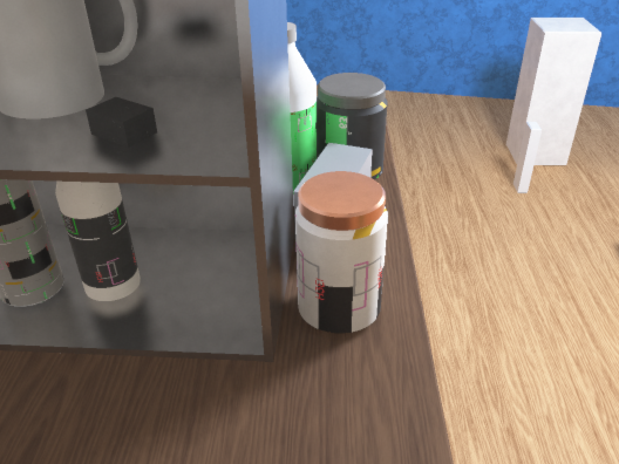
[INFO] sensor-to-can at pixel (12, 238) distance: 48.4 cm
[INFO] viewer distance to the jar at pixel (340, 251): 44.7 cm
[INFO] distance from the jar at pixel (340, 251) to the can at pixel (12, 238): 25.9 cm
